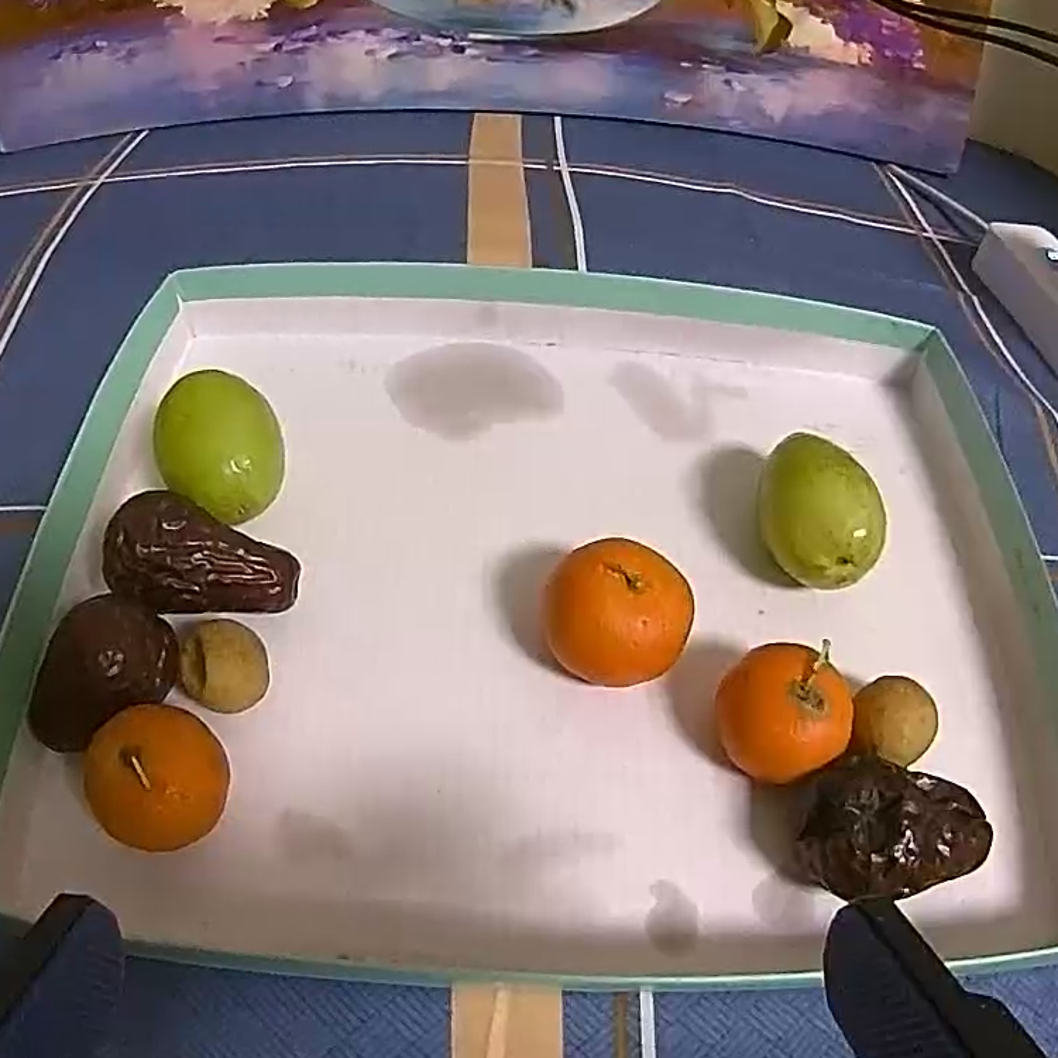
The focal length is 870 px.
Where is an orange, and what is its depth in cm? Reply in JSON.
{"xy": [615, 603], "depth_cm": 21.0}
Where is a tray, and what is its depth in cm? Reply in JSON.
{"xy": [443, 807], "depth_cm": 21.6}
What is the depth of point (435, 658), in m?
0.237
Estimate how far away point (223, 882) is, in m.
0.203
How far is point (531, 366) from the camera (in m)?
0.299
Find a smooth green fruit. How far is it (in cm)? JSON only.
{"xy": [216, 438], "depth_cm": 23.3}
